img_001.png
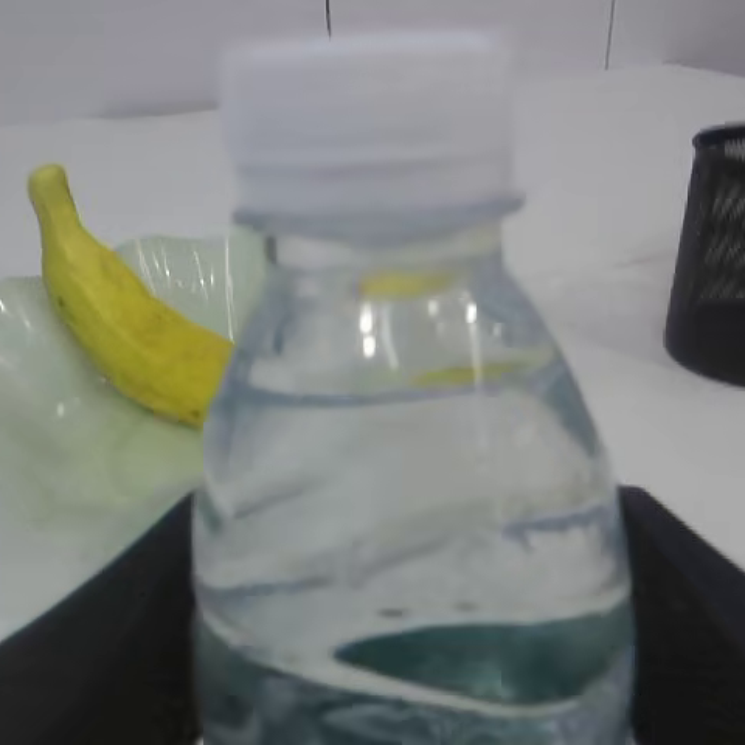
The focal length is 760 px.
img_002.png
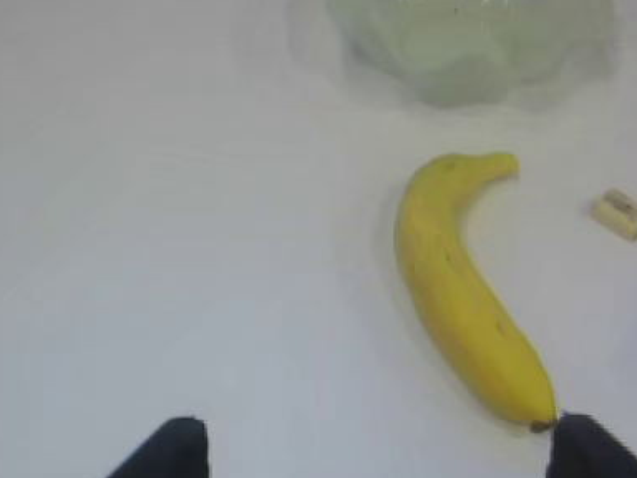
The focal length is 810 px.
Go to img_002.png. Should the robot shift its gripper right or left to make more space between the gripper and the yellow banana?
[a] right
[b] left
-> b
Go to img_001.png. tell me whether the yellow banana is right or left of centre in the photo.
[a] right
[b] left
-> b
